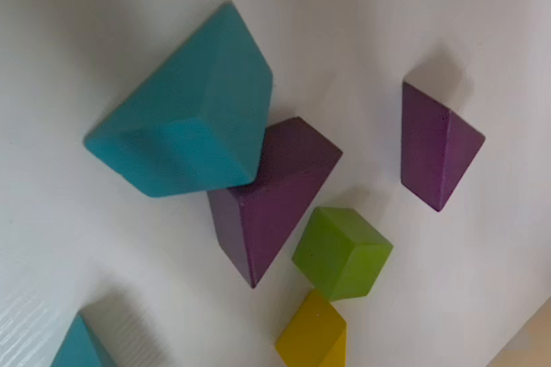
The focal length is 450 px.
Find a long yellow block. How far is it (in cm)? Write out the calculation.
Pixel: (314, 338)
Endpoints: (289, 324), (345, 362)
Span in pixels = √((345 − 289)² + (362 − 324)²) = 68 px
Physical span ≈ 3.6 cm
Depth = focal length × physical span ÷ span in pixels = 450 × 3.6 ÷ 68 = 23.8 cm
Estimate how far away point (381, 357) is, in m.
0.372
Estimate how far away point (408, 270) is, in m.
0.312
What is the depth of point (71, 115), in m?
0.124
